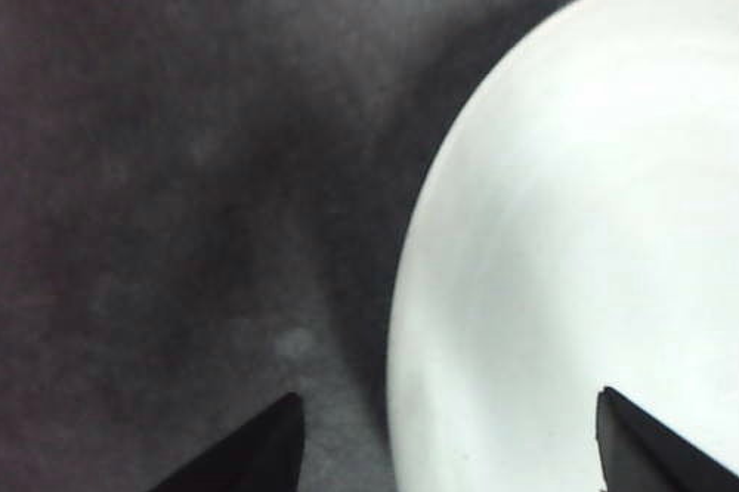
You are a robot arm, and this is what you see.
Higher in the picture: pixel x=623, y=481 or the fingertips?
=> the fingertips
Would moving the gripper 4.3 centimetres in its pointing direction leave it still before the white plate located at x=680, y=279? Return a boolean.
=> true
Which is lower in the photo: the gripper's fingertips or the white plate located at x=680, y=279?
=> the gripper's fingertips
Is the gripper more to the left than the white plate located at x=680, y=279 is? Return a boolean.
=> true
